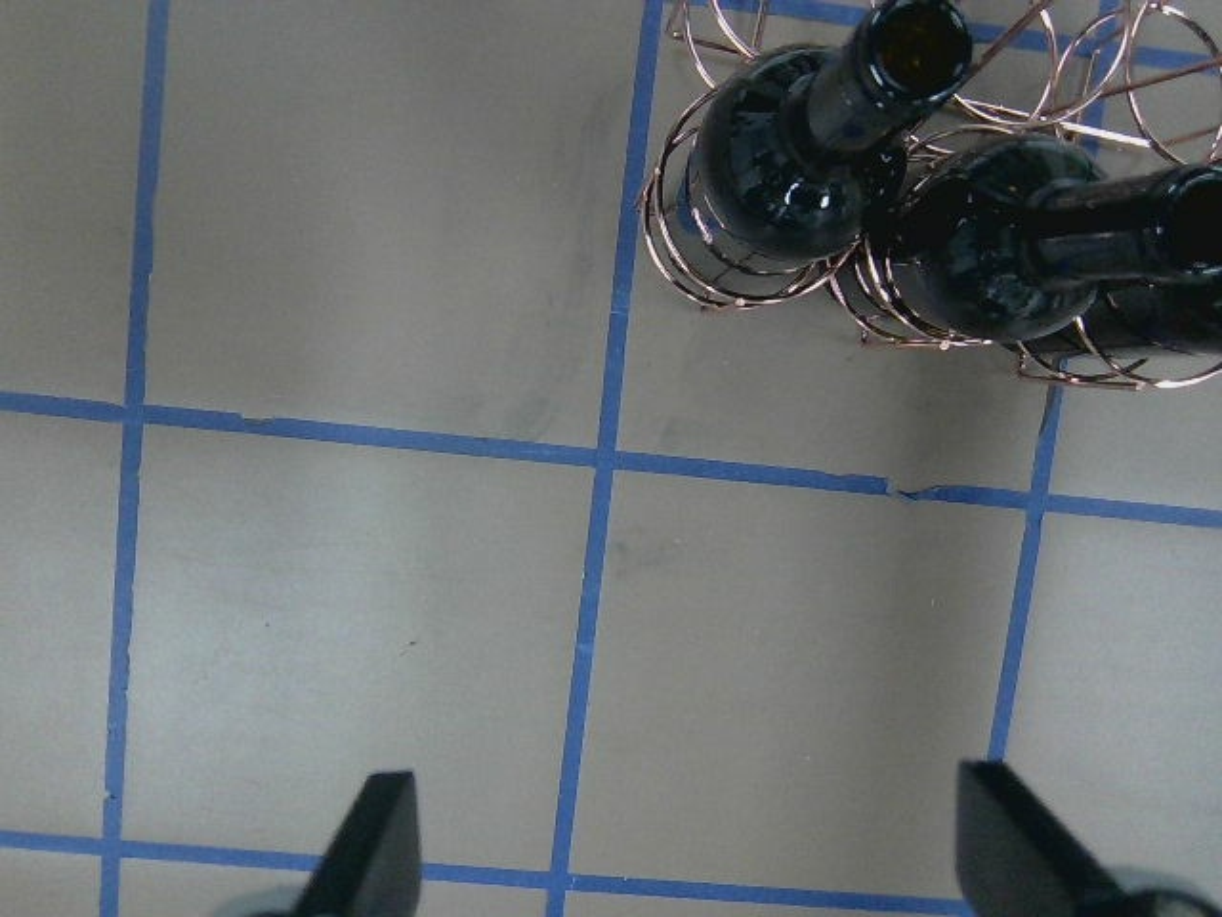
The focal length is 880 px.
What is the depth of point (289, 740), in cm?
47.6
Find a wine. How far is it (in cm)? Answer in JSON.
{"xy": [1003, 247], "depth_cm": 29.1}
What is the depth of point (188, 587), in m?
0.464
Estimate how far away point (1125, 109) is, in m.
0.461
